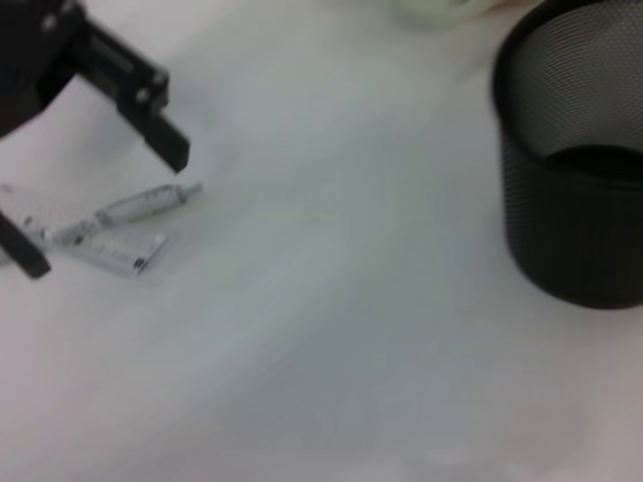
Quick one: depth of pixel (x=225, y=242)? about 12.9 inches
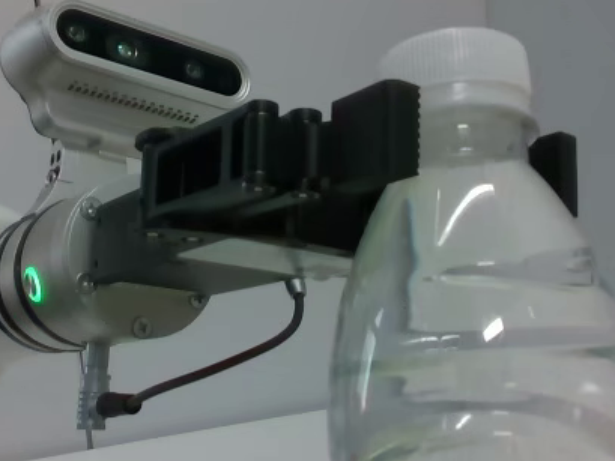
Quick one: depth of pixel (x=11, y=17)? about 27.4 inches
